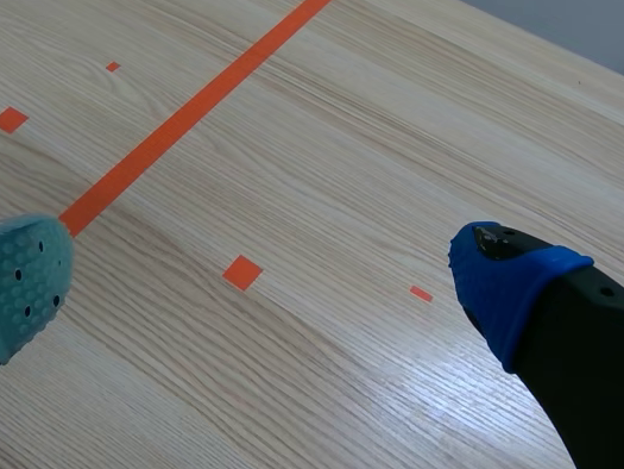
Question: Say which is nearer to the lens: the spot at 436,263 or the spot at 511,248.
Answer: the spot at 511,248

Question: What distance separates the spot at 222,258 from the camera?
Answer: 311 mm

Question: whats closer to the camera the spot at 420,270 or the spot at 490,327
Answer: the spot at 490,327

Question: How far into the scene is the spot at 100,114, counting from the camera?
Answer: 354 mm

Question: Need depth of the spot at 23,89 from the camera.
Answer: 355 mm

